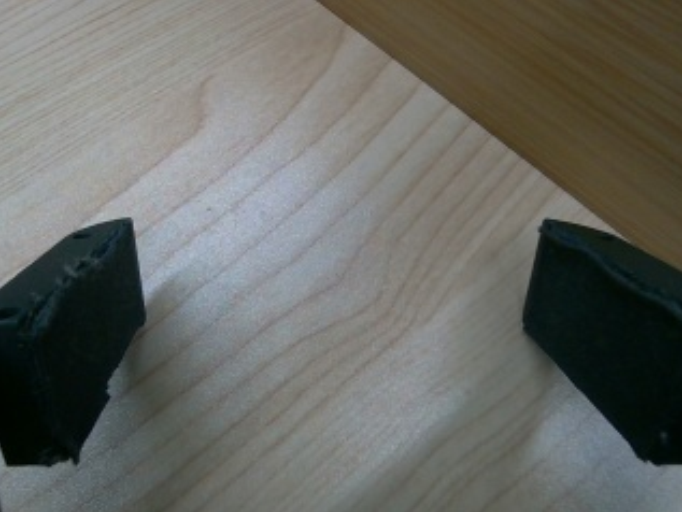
[INFO] depth at pixel 508,431: 94 millimetres.
[INFO] depth reading for pixel 121,302: 78 millimetres.
[INFO] pixel 297,160 farther than pixel 597,435 by: 20 millimetres.
[INFO] estimated depth of pixel 65,194: 106 millimetres.
[INFO] pixel 640,136 depth from viewpoint: 96 millimetres.
